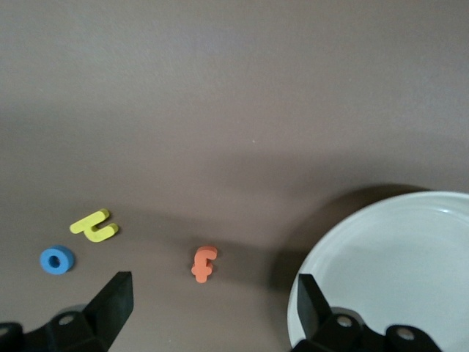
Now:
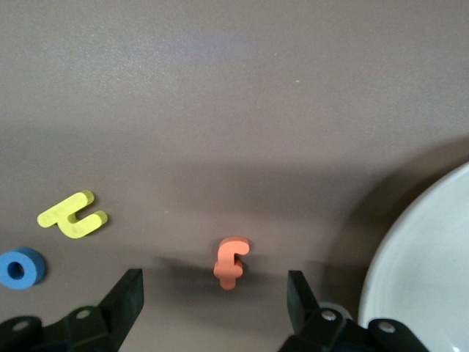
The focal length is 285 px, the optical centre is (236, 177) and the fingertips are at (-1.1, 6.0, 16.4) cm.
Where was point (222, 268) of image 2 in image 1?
[197, 268]
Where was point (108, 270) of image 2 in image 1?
[117, 265]
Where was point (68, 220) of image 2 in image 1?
[91, 229]
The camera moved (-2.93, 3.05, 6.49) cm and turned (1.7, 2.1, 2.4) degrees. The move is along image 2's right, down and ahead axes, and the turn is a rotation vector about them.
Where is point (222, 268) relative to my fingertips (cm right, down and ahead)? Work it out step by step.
Same point in image 1: (197, 268)
Lens distortion: small
With the camera's turn undone = (197, 268) rotated by (-1.7, -2.1, -2.4) degrees = (190, 280)
Shift in x = 190 - 222 = -32 px
Pixels from centre = 190 - 236 = -46 px
Depth = (focal length * move right - pixels from centre * move ahead) / shift = (285 * (-2.93) - (-46) * 6.49) / (-32) = (-835.05 - (-298.54)) / (-32) = -536.51 / (-32) = 16.8 cm
Right of the camera = (x - centre x) * depth / focal length = (222 - 236) * 16.8 / 285 = -0.8 cm
Down from the camera = (y - centre y) * depth / focal length = (268 - 177) * 16.8 / 285 = 5.4 cm
Offset = (right, down, depth) - fingertips = (-0.8, 5.4, 16.8) - (-1.1, 6.0, 16.4) = (0.3, -0.6, 0.4) cm
Would closing now pinch that exact spot? yes
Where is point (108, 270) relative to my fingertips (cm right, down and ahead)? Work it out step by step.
Same point in image 1: (117, 265)
Lens distortion: small
With the camera's turn undone = (117, 265) rotated by (-1.7, -2.1, -2.4) degrees = (107, 281)
Shift in y = 281 - 270 = 11 px
Pixels from centre = 281 - 177 = 104 px
Depth = (focal length * move down - pixels from centre * move ahead) / shift = (285 * 3.05 - 104 * 6.49) / 11 = (869.25 - 674.96) / 11 = 194.29 / 11 = 17.7 cm
Right of the camera = (x - centre x) * depth / focal length = (108 - 236) * 17.7 / 285 = -7.9 cm
Down from the camera = (y - centre y) * depth / focal length = (270 - 177) * 17.7 / 285 = 5.8 cm
Offset = (right, down, depth) - fingertips = (-7.9, 5.8, 17.7) - (-1.1, 6.0, 16.4) = (-6.8, -0.2, 1.3) cm
Would closing now pinch that exact spot? no
